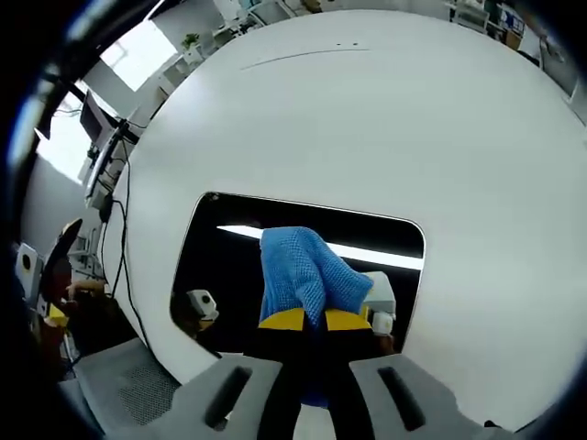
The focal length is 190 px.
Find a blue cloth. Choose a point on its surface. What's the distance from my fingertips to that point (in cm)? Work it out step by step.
Where the fingertips would meet: pixel (319, 302), depth ≈ 12.8 cm
Blue cloth: pixel (306, 275), depth ≈ 10.6 cm
Ahead = object depth − fingertip depth = 10.6 − 12.8 = -2.2 cm
Right of the fingertips ≈ -0.9 cm
Down from the fingertips ≈ -2.6 cm
Straight-line distance = √(ahead² + right² + down²) = √((-2.2)² + (-0.9)² + (-2.6)²) = 3.5 cm
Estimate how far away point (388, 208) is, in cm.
13.8
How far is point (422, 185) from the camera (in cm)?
13.5
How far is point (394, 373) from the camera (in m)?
0.048
